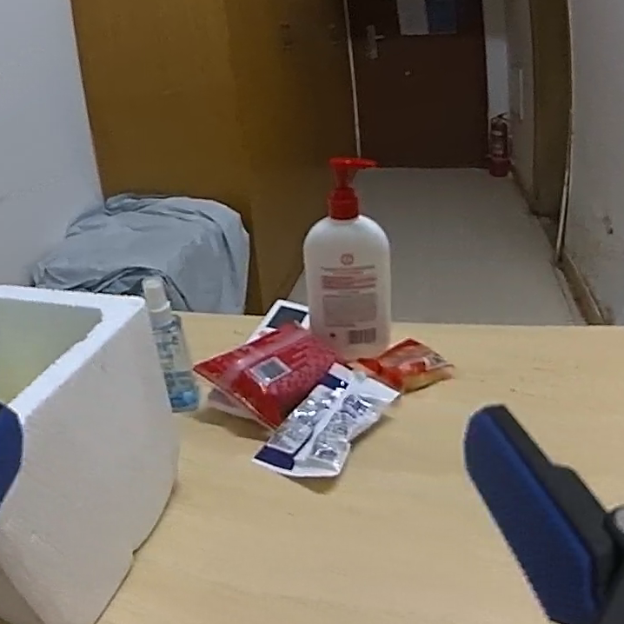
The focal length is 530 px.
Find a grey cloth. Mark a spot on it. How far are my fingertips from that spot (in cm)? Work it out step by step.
Where the fingertips would meet: at (246, 401), depth: about 12.9 cm
Grey cloth: at (185, 241), depth: about 158.7 cm
Forward = object depth - fingertip depth = 158.7 - 12.9 = 145.8 cm
Right of the fingertips: about -17.0 cm
Down from the fingertips: about -7.7 cm
Distance = sqrt(forward^2 + right^2 + down^2) = sqrt(145.8^2 + (-17.0)^2 + (-7.7)^2) = 147.0 cm
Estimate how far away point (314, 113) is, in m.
2.700
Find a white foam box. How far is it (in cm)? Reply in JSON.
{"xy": [74, 362], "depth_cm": 27.2}
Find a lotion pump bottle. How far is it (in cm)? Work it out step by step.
Pixel: (344, 248)
Edges: (304, 260), (389, 255)
Apparent span = sqrt((389 - 304)^2 + (260 - 255)^2) = 85 px
Real span: about 7.8 cm
Distance from the camera = focal length * real span / apparent span = 530 * 7.8 / 85 = 48.6 cm
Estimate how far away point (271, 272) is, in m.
2.083
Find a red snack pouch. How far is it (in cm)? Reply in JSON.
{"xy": [267, 375], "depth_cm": 43.6}
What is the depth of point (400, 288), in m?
2.246
